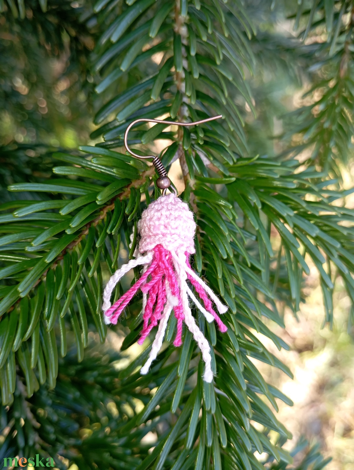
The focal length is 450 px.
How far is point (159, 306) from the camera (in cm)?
9.6
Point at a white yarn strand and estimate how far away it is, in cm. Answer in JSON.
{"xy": [192, 322], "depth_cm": 9.3}
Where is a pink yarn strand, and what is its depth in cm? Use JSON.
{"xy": [205, 299], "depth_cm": 9.5}
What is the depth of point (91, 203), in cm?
9.8
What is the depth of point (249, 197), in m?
0.10
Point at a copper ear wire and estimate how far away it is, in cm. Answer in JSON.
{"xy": [156, 159], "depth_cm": 10.2}
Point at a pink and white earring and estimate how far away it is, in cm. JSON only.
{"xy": [166, 269], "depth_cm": 9.8}
